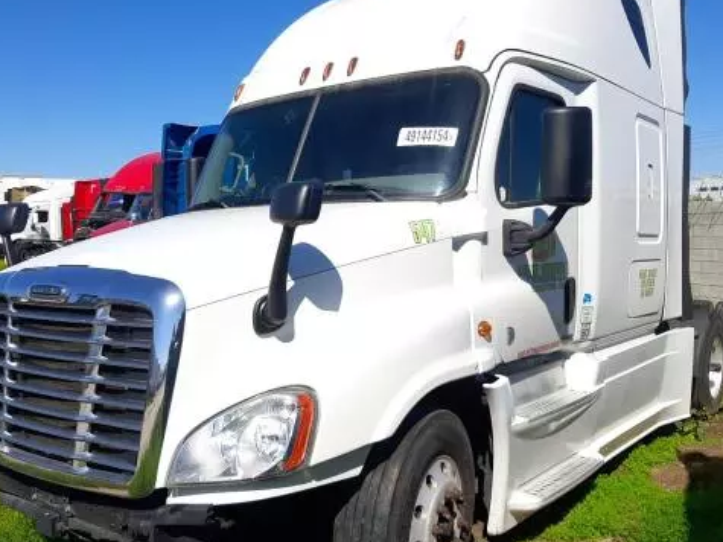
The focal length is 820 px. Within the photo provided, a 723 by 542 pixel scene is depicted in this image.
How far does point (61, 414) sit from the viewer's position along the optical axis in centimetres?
320

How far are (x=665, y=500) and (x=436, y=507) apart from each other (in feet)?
6.84

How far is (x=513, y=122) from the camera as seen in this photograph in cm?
437

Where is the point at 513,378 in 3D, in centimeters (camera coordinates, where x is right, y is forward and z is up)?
(81, 441, -57)

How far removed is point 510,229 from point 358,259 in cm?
107

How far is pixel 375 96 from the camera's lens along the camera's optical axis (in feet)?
14.5

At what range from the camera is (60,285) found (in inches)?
128

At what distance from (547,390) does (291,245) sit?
90.2 inches

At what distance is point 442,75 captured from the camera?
14.1 ft

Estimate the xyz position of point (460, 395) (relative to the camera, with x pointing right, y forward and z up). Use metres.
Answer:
(0.49, 4.12, -0.62)

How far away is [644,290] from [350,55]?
283 cm

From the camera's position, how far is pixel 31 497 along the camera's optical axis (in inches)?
136

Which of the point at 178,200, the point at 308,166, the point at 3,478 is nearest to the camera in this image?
the point at 3,478

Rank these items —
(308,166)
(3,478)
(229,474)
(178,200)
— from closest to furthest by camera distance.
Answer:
(229,474) → (3,478) → (308,166) → (178,200)

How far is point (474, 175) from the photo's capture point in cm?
407

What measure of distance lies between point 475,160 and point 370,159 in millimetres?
540

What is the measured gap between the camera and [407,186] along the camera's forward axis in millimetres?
4106

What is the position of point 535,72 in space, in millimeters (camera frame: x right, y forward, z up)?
(959, 4604, 1100)

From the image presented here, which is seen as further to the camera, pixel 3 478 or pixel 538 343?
pixel 538 343

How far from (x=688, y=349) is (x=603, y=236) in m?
2.10

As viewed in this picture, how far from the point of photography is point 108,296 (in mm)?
3091

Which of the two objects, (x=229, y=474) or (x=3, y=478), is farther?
(x=3, y=478)

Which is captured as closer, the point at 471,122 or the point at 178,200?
the point at 471,122
